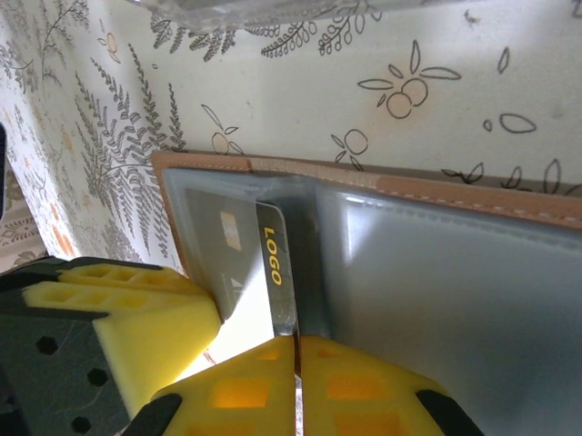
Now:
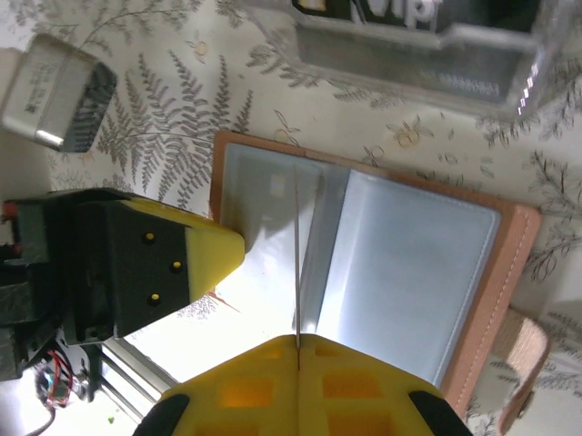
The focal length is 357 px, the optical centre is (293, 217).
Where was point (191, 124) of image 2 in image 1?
[137, 149]
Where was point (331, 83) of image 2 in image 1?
[250, 30]
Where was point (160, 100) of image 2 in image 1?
[107, 125]
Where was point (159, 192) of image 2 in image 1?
[143, 236]
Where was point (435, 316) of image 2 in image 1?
out of view
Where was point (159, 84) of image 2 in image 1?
[99, 105]
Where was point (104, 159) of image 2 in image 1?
[97, 203]
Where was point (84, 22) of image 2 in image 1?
[34, 54]
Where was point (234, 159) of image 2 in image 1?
[175, 193]
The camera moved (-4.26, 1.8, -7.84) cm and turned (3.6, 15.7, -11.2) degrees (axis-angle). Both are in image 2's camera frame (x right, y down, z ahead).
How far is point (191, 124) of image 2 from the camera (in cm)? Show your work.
In image 1: (137, 149)
Lens distortion: small
With the camera's turn undone = (137, 149) rotated by (-3.6, -15.7, 11.2) degrees = (23, 118)
Parallax in x = 23 − 191 = -168 px
Pixels from centre = 23 − 293 = -270 px
Depth = (focal length × move right − pixels from centre × move ahead) ÷ parallax = (357 × (-4.26) − (-270) × (-7.84)) ÷ (-168) = (-1520.82 − 2116.8) ÷ (-168) = -3637.62 ÷ (-168) = 21.7 cm
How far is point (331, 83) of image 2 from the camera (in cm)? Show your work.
In image 1: (250, 30)
Lens distortion: small
With the camera's turn undone = (250, 30) rotated by (-3.6, -15.7, 11.2) degrees = (186, 33)
Parallax in x = 186 − 331 = -145 px
Pixels from centre = 186 − 293 = -107 px
Depth = (focal length × move right − pixels from centre × move ahead) ÷ parallax = (357 × (-4.26) − (-107) × (-7.84)) ÷ (-145) = (-1520.82 − 838.88) ÷ (-145) = -2359.7 ÷ (-145) = 16.3 cm
